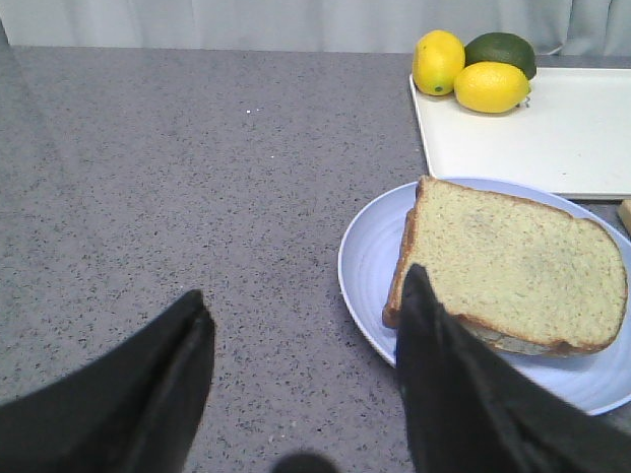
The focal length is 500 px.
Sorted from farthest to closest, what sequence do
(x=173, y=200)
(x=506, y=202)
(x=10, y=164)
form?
(x=10, y=164) → (x=173, y=200) → (x=506, y=202)

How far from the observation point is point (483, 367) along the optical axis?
0.281ft

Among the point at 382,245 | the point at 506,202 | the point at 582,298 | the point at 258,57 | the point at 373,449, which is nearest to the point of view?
the point at 373,449

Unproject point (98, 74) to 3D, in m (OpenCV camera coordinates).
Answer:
(-0.290, -0.216, 0.660)

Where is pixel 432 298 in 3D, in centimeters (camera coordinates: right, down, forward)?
(2.6, 1.4, 11.1)

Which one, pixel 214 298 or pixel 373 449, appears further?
pixel 214 298

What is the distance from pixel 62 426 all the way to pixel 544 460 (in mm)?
62

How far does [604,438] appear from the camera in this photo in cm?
6.8

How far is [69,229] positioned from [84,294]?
0.272 feet

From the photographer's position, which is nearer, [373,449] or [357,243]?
[373,449]

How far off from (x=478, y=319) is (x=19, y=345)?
311mm

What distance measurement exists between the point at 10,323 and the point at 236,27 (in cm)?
49.9

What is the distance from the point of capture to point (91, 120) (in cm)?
57.3

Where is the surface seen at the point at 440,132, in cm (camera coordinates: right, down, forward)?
(13.8, -11.5, 54.9)

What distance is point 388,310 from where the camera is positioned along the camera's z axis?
34.1 cm

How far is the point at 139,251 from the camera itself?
16.35 inches

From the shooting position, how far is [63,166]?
50.5 cm

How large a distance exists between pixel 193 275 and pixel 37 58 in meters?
0.511

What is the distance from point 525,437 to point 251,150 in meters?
0.479

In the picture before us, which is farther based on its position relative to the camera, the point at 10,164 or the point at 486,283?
the point at 10,164

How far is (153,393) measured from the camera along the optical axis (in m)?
0.084

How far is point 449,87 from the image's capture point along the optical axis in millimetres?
580

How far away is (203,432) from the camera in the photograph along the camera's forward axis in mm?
302
